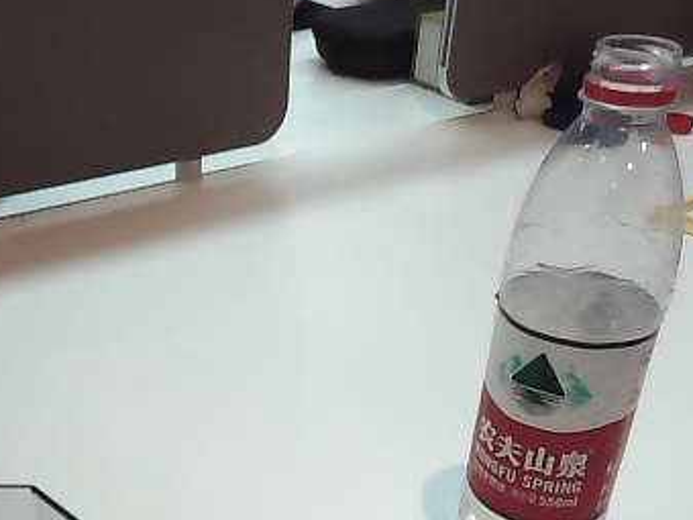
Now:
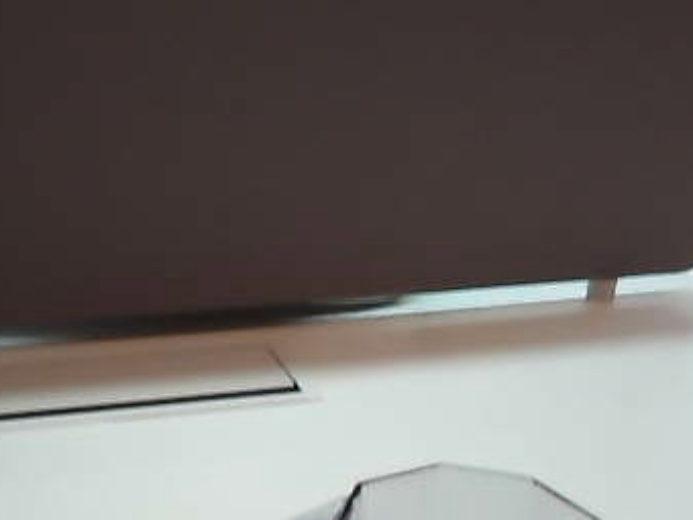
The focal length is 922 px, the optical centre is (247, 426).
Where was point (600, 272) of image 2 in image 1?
[181, 154]
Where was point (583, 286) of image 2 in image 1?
[171, 168]
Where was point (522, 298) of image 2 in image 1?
[116, 186]
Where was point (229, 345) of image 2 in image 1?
out of view
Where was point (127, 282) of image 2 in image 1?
out of view
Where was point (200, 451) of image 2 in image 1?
out of view
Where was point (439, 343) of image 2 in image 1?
[29, 253]
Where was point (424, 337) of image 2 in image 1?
[14, 247]
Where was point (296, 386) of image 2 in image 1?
out of view
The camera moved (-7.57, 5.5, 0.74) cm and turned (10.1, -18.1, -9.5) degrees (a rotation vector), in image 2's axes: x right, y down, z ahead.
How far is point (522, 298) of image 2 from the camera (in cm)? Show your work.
Match in image 1: (116, 186)
Lens distortion: small
Without the rotation = (116, 186) rotated by (-10.1, 18.1, 9.5) degrees = (436, 359)
Disparity in x = 436 - 522 = -86 px
Pixels from centre = 436 - 247 = 189 px
Depth = (focal length * move right - pixels from centre * move ahead) / disparity = (922 * (-7.57) - 189 * 0.74) / (-86) = (-6979.54 - 139.86) / (-86) = -7119.4 / (-86) = 82.8 cm
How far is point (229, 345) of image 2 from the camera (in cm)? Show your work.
Match in image 1: out of view, so can't triangulate
Depth by eye: about 73.1 cm
